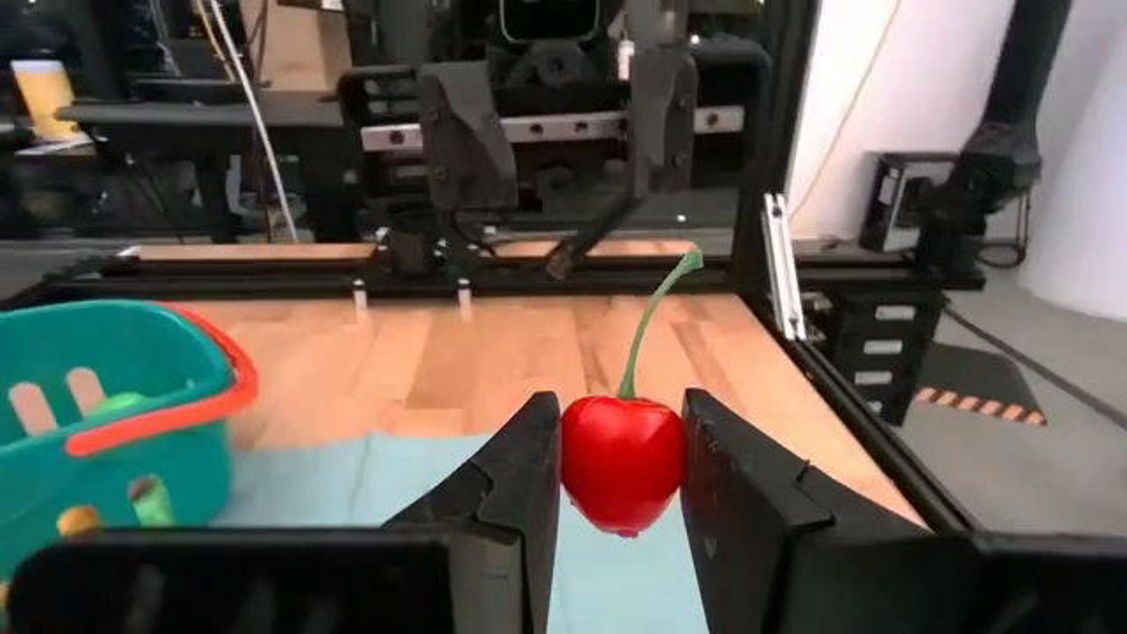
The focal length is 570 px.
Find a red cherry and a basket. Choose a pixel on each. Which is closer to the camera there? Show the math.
Red cherry: at (620, 432), depth ≈ 9.6 cm
Basket: at (154, 353), depth ≈ 35.7 cm
Compare the depths: 9.6 < 35.7
Answer: red cherry
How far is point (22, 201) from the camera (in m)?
3.00
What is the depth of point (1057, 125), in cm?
266.5
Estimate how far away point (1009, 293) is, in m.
2.71
